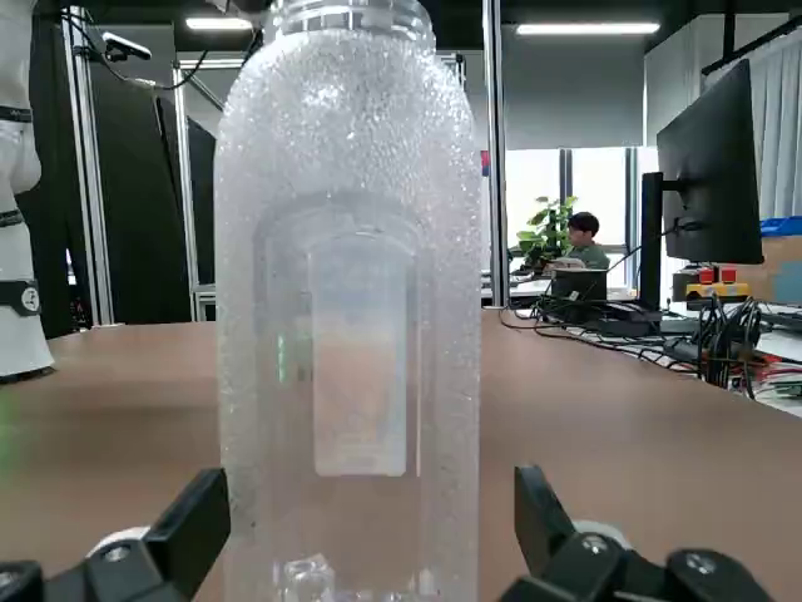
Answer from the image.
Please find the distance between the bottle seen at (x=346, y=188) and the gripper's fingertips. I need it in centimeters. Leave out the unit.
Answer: 8.9
